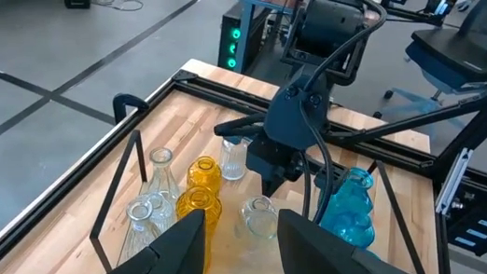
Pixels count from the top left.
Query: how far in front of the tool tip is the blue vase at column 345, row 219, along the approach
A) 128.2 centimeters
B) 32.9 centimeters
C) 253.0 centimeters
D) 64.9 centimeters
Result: B
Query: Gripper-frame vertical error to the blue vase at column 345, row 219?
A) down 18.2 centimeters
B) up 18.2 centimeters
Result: A
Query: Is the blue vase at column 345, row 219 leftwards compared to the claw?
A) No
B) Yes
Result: A
